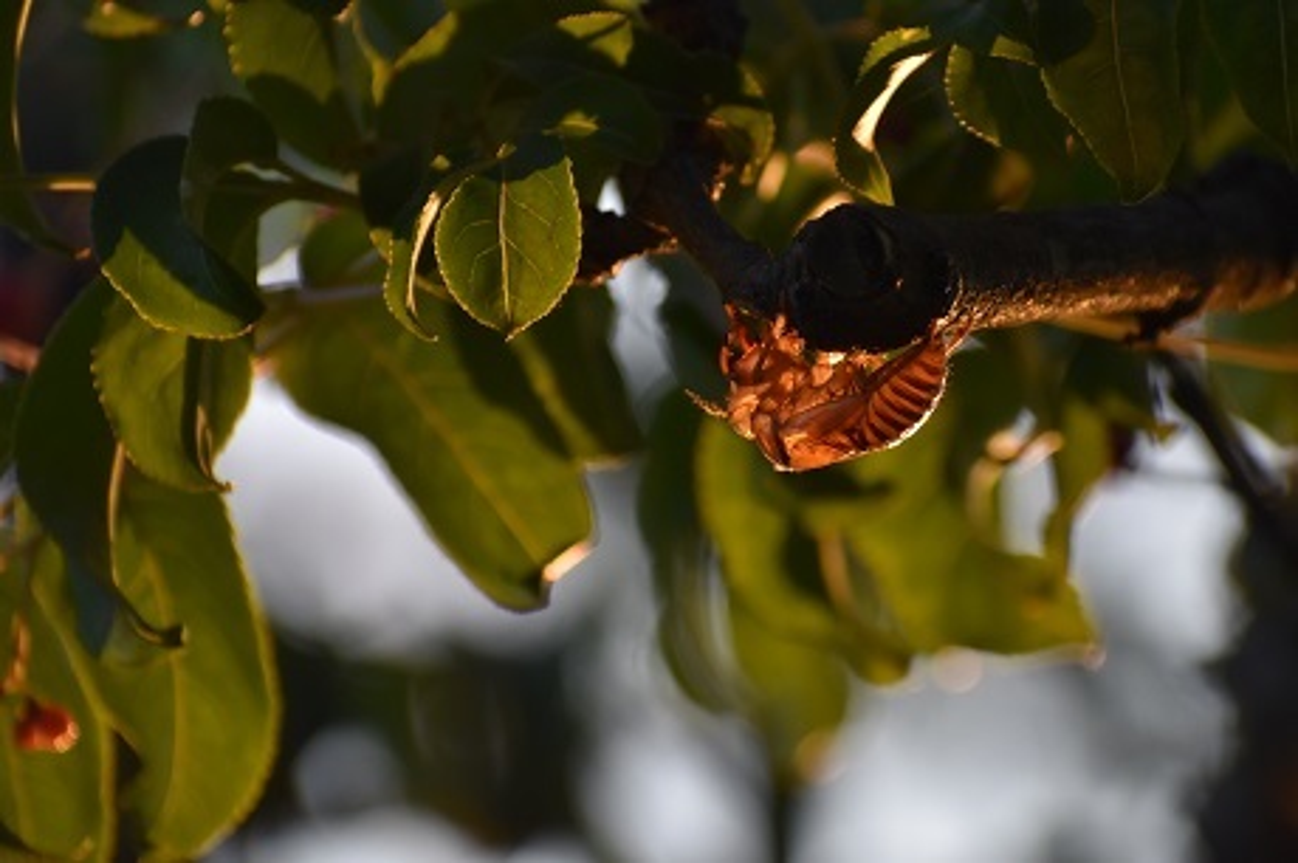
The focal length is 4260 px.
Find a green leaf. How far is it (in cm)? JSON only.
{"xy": [80, 478], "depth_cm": 53.6}
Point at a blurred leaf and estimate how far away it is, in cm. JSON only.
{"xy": [447, 435], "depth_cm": 58.9}
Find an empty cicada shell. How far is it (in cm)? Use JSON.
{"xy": [828, 393], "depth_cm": 46.6}
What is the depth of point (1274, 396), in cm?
66.7
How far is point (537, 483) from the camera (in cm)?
58.5
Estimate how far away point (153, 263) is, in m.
0.501
